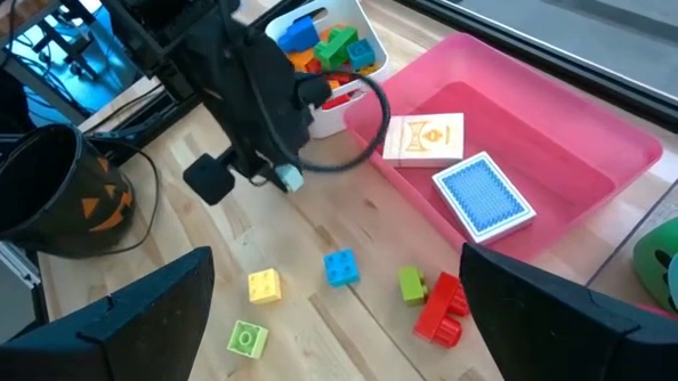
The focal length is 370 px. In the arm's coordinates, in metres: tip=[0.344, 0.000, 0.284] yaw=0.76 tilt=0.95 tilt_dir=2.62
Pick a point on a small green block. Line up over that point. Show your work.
Small green block: pixel (248, 340)
Spot straight below the gripper: (441, 372)
Error right in the picture ≈ -0.191 m
Error up in the picture ≈ 0.037 m
Picture right, in the arm's axes = (cos(yaw), sin(yaw)) = (cos(0.76), sin(0.76)) = (0.725, 0.689)
Picture up, in the arm's axes = (-sin(yaw), cos(yaw)) = (-0.689, 0.725)
Move = error right × picture right + error up × picture up = -0.191 × (0.725, 0.689) + 0.037 × (-0.689, 0.725) = (-0.164, -0.105) m
New position = tip + move = (0.344, 0.000) + (-0.164, -0.105) = (0.180, -0.105) m
Distance to move = √((-0.164)² + (-0.105)²) = 0.195 m
Lined up to begin with (within 0.02 m)? 0.195 ≥ 0.02, so no
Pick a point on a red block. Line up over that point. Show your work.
Red block: pixel (438, 329)
Spot straight below the gripper: (441, 372)
Error right in the picture ≈ 0.006 m
Error up in the picture ≈ 0.033 m
Picture right, in the arm's axes = (cos(yaw), sin(yaw)) = (cos(0.76), sin(0.76)) = (0.725, 0.689)
Picture up, in the arm's axes = (-sin(yaw), cos(yaw)) = (-0.689, 0.725)
Move = error right × picture right + error up × picture up = 0.006 × (0.725, 0.689) + 0.033 × (-0.689, 0.725) = (-0.018, 0.028) m
New position = tip + move = (0.344, 0.000) + (-0.018, 0.028) = (0.326, 0.028) m
Distance to move = √((-0.018)² + 0.028²) = 0.033 m
Lined up to begin with (within 0.02 m)? 0.033 ≥ 0.02, so no
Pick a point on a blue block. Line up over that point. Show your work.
Blue block: pixel (341, 269)
Spot straight below the gripper: (441, 372)
Error right in the picture ≈ -0.085 m
Error up in the picture ≈ 0.104 m
Picture right, in the arm's axes = (cos(yaw), sin(yaw)) = (cos(0.76), sin(0.76)) = (0.725, 0.689)
Picture up, in the arm's axes = (-sin(yaw), cos(yaw)) = (-0.689, 0.725)
Move = error right × picture right + error up × picture up = -0.085 × (0.725, 0.689) + 0.104 × (-0.689, 0.725) = (-0.133, 0.017) m
New position = tip + move = (0.344, 0.000) + (-0.133, 0.017) = (0.211, 0.017) m
Distance to move = √((-0.133)² + 0.017²) = 0.134 m
Lined up to begin with (within 0.02 m)? 0.134 ≥ 0.02, so no
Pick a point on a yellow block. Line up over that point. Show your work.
Yellow block: pixel (265, 291)
Spot straight below the gripper: (441, 372)
Error right in the picture ≈ -0.174 m
Error up in the picture ≈ 0.088 m
Picture right, in the arm's axes = (cos(yaw), sin(yaw)) = (cos(0.76), sin(0.76)) = (0.725, 0.689)
Picture up, in the arm's axes = (-sin(yaw), cos(yaw)) = (-0.689, 0.725)
Move = error right × picture right + error up × picture up = -0.174 × (0.725, 0.689) + 0.088 × (-0.689, 0.725) = (-0.187, -0.056) m
New position = tip + move = (0.344, 0.000) + (-0.187, -0.056) = (0.157, -0.056) m
Distance to move = √((-0.187)² + (-0.056)²) = 0.195 m
Lined up to begin with (within 0.02 m)? 0.195 ≥ 0.02, so no
